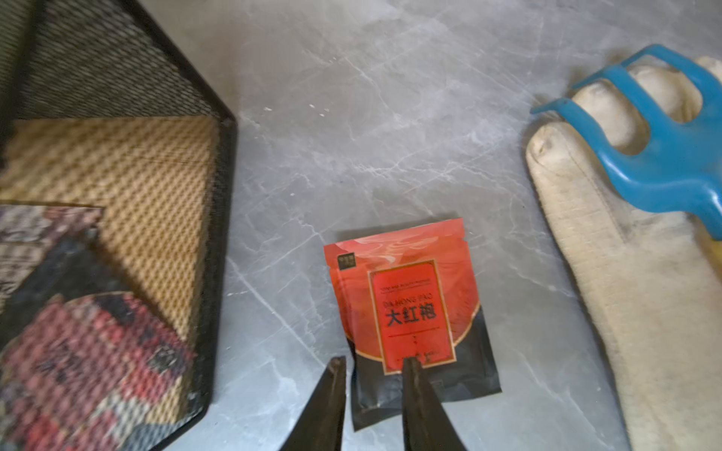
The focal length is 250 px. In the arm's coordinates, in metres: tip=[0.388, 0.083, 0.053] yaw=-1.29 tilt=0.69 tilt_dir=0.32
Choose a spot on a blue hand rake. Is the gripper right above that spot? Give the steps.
Blue hand rake: pixel (668, 179)
Where the gripper would land: (372, 348)
Offset right in the image ≈ 0.151 m
Offset up in the image ≈ 0.080 m
Image right, in the arm's axes = (cos(yaw), sin(yaw)) = (cos(-1.29), sin(-1.29)) = (0.277, -0.961)
Image up, in the arm's axes = (-sin(yaw), cos(yaw)) = (0.961, 0.277)
Move = offset right * image right + offset up * image up = 0.151 * (0.277, -0.961) + 0.080 * (0.961, 0.277) = (0.119, -0.123) m
New position = tip + move = (0.388, 0.083) + (0.119, -0.123) = (0.507, -0.040) m
Distance to move = sqrt(0.119^2 + (-0.123)^2) = 0.171 m
Lined up (within 0.02 m)? 0.171 >= 0.02, so no
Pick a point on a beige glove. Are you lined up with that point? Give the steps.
Beige glove: pixel (650, 287)
Where the gripper would land: (372, 348)
Offset right in the image ≈ 0.151 m
Offset up in the image ≈ 0.030 m
Image right, in the arm's axes = (cos(yaw), sin(yaw)) = (cos(-1.29), sin(-1.29)) = (0.277, -0.961)
Image up, in the arm's axes = (-sin(yaw), cos(yaw)) = (0.961, 0.277)
Move = offset right * image right + offset up * image up = 0.151 * (0.277, -0.961) + 0.030 * (0.961, 0.277) = (0.071, -0.137) m
New position = tip + move = (0.388, 0.083) + (0.071, -0.137) = (0.459, -0.054) m
Distance to move = sqrt(0.071^2 + (-0.137)^2) = 0.154 m
Lined up (within 0.02 m)? 0.154 >= 0.02, so no
